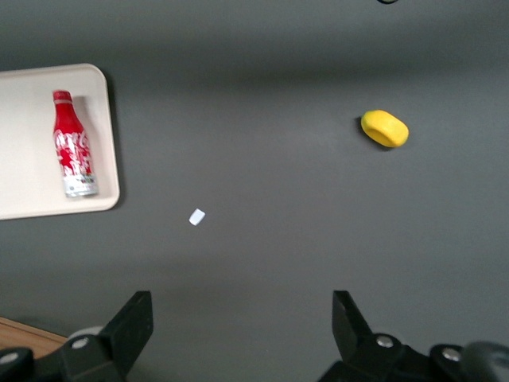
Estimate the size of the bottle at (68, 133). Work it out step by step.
True size ≈ 18.7 cm
Edge pixels: (59, 90), (82, 195)
Size in pixels = sqrt((82 - 59)^2 + (195 - 90)^2) = 107 px
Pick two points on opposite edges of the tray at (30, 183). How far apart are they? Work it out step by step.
True size ≈ 27.4 cm
Edge pixels: (47, 68), (60, 213)
Size in pixels = sqrt((60 - 47)^2 + (213 - 68)^2) = 146 px
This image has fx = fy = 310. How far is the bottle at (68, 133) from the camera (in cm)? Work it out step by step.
Depth = focal length * true size / size in pixels = 310 * 18.7 / 107 = 54.2 cm
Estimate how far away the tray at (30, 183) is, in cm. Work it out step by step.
Depth = focal length * true size / size in pixels = 310 * 27.4 / 146 = 58.2 cm
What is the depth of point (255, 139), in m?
0.572
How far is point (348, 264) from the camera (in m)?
0.581
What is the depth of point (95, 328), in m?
0.586
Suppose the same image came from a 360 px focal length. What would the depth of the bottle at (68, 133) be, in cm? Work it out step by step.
Depth = focal length * true size / size in pixels = 360 * 18.7 / 107 = 62.9 cm
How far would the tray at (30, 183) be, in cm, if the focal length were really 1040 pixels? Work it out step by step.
Depth = focal length * true size / size in pixels = 1040 * 27.4 / 146 = 195.2 cm
